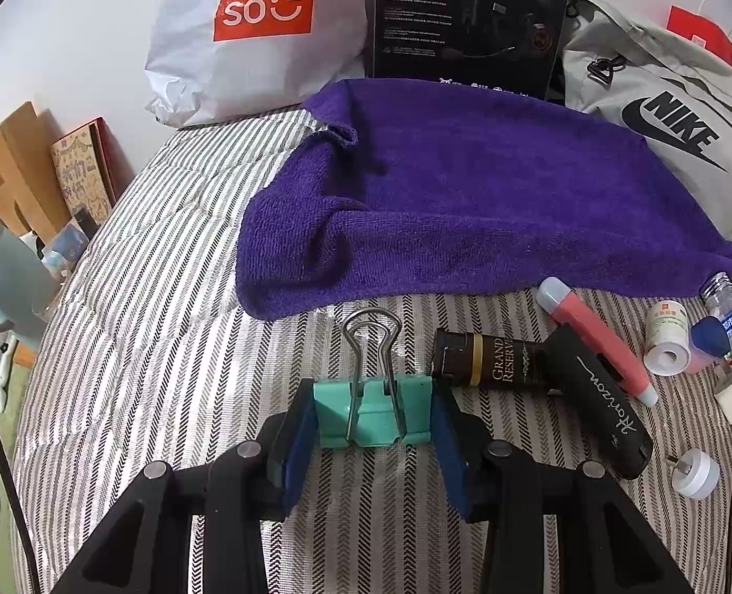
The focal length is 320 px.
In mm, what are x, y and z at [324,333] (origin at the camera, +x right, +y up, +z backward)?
(-18, -16, -141)

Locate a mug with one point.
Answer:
(4, 277)

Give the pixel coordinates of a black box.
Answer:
[468,9]

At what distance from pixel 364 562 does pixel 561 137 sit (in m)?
0.365

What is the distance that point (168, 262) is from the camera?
0.170 meters

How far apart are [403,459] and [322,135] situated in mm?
162

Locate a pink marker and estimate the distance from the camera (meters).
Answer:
(598, 340), 0.123 meters

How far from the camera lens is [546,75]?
270 mm

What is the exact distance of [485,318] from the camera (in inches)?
5.65

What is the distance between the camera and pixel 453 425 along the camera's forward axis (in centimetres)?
8.5

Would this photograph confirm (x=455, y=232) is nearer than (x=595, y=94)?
Yes

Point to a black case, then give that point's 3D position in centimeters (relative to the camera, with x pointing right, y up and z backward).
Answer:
(598, 398), at (9.3, -4.0, -10.0)

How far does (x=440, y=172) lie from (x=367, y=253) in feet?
0.352

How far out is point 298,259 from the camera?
0.124 metres

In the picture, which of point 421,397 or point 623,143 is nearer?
point 421,397

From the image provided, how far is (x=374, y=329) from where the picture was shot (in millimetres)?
142

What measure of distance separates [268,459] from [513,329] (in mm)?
119

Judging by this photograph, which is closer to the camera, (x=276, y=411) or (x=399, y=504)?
(x=399, y=504)

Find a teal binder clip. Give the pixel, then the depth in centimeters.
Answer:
(372, 411), 10.8 centimeters

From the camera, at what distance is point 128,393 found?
122 millimetres

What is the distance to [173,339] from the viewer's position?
13.9 centimetres

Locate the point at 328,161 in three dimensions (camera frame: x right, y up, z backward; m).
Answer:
(-0.020, 0.070, -0.156)

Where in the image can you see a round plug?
[695, 474]
